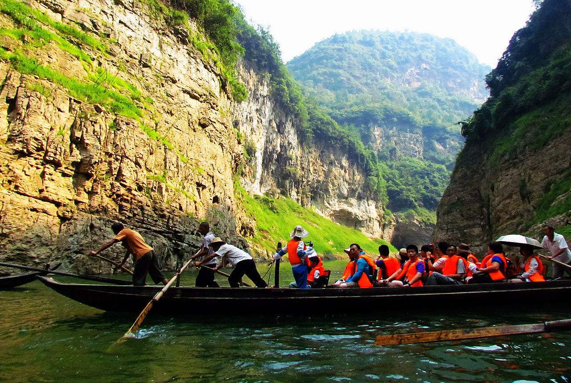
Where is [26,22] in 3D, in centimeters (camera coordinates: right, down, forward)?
(-1265, -828, 1598)

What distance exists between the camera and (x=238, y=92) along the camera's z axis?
126 ft

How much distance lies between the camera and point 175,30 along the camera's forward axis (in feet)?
88.7

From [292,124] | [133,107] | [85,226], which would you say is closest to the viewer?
[85,226]

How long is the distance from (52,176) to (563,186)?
23746 millimetres

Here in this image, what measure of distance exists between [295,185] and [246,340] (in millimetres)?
57303

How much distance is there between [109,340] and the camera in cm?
519

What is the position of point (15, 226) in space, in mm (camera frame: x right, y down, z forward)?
(-9877, 1285, 11983)

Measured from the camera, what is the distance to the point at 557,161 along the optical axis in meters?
17.9

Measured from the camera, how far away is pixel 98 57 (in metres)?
19.5

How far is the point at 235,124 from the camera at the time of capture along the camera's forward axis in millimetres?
48640

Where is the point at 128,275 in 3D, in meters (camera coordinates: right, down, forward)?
(-6.98, 3.74, 14.60)

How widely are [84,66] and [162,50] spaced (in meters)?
8.50

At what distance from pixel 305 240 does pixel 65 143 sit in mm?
34080

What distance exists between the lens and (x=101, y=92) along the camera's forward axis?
17.9 m

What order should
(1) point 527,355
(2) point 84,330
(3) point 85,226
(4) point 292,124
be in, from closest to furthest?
(1) point 527,355 → (2) point 84,330 → (3) point 85,226 → (4) point 292,124

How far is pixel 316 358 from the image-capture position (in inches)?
178

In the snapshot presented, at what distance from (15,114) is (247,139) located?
131ft

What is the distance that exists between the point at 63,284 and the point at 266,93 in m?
56.8

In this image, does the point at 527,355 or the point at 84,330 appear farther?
the point at 84,330

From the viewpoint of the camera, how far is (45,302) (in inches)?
323

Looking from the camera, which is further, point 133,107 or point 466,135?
point 466,135
